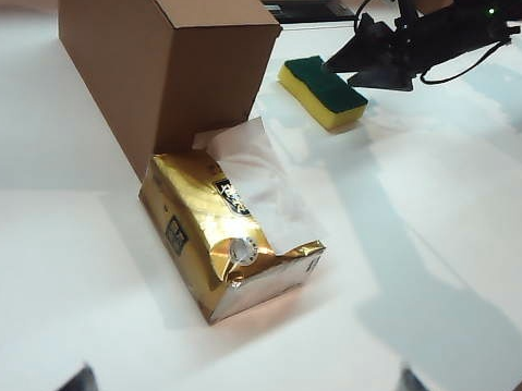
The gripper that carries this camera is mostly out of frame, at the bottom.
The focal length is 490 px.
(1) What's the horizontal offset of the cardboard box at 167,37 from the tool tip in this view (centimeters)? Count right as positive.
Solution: -8.1
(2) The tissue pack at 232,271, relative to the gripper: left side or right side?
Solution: left
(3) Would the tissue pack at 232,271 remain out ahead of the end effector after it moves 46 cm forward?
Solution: No
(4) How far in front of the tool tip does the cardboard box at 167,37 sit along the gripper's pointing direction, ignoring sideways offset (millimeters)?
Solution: 284
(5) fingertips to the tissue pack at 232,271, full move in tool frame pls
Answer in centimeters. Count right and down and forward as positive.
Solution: (-3.7, 14.8, 22.0)
